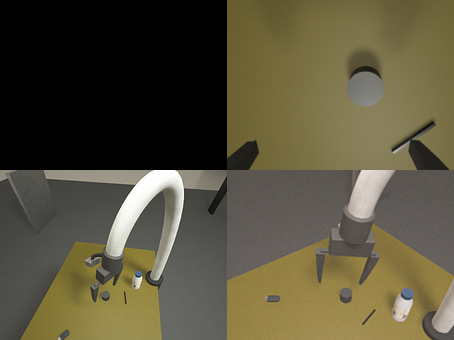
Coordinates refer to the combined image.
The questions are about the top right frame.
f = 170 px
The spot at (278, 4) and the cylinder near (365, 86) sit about 5.2 inches from each other.
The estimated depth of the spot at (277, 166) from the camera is 10.4 inches.
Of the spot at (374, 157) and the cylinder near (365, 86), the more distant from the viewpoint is the spot at (374, 157).
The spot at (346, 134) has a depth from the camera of 9.1 inches.
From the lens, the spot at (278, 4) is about 7.6 inches away.
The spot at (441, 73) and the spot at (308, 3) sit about 6.5 inches from each other.
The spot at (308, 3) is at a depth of 7.4 inches.
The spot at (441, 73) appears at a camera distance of 7.5 inches.
